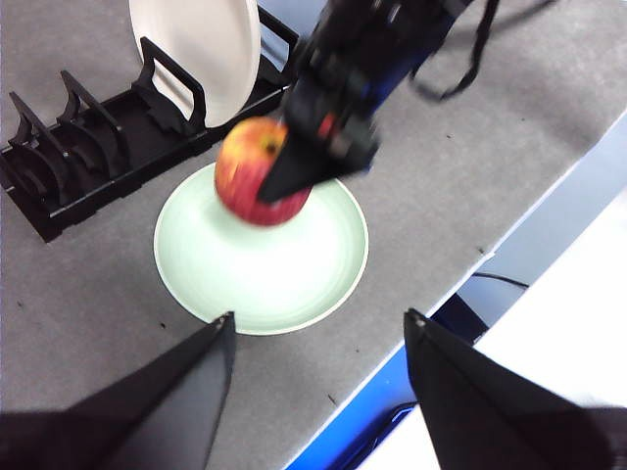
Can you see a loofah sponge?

no

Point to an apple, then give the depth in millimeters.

x=257, y=176, 295 mm

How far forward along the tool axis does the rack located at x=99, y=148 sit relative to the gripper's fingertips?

346 mm

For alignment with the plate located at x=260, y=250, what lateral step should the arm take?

60 mm left

